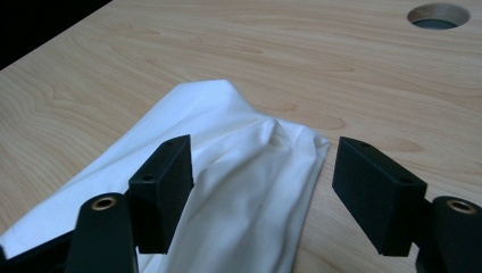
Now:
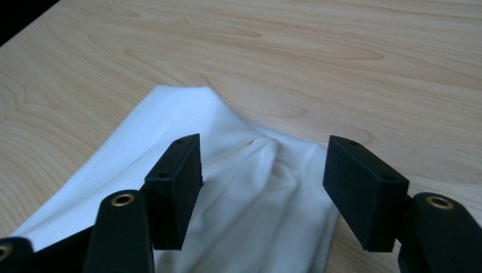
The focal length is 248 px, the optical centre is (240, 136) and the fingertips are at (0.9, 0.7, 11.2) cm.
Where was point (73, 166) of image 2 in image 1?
[102, 147]
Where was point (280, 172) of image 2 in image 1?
[276, 141]
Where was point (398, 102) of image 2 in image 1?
[364, 100]
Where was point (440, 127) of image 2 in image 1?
[392, 117]
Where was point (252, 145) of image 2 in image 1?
[257, 120]
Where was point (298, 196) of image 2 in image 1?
[289, 160]
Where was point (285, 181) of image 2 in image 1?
[281, 147]
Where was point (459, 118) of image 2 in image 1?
[405, 111]
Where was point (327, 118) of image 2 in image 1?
[312, 111]
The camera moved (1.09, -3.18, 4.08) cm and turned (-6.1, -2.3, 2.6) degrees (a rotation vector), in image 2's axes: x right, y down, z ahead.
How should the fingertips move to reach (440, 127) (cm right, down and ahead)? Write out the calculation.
In image 1: (392, 117)
Lens distortion: small
Without the rotation = (392, 117) rotated by (6.1, 2.3, -2.6) degrees = (407, 82)
Shift in y = 82 - 127 = -45 px
Pixels from centre = 82 - 136 = -54 px
Depth = (focal length · move down - pixels from centre · move ahead) / shift = (248 · (-3.18) - (-54) · 4.08) / (-45) = (-788.64 - (-220.32)) / (-45) = -568.32 / (-45) = 12.6 cm
Right of the camera ≈ 10.3 cm
Down from the camera ≈ -0.4 cm
From the fingertips = (right, down, depth) - fingertips = (10.3, -0.4, 12.6) - (0.9, 0.7, 11.2) = (9.4, -1.1, 1.4) cm
If I closed now, would that point be between the fingertips? no
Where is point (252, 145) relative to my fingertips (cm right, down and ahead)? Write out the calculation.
In image 1: (257, 120)
Lens distortion: small
Without the rotation = (257, 120) rotated by (6.1, 2.3, -2.6) degrees = (266, 92)
Shift in y = 92 - 145 = -53 px
Pixels from centre = 92 - 136 = -44 px
Depth = (focal length · move down - pixels from centre · move ahead) / shift = (248 · (-3.18) - (-44) · 4.08) / (-53) = (-788.64 - (-179.52)) / (-53) = -609.12 / (-53) = 11.5 cm
Right of the camera = (x - centre x) · depth / focal length = (252 - 240) · 11.5 / 248 = 0.6 cm
Down from the camera = (y - centre y) · depth / focal length = (145 - 136) · 11.5 / 248 = 0.4 cm
From the fingertips = (right, down, depth) - fingertips = (0.6, 0.4, 11.5) - (0.9, 0.7, 11.2) = (-0.3, -0.3, 0.3) cm
If I closed now, would that point be between the fingertips? yes
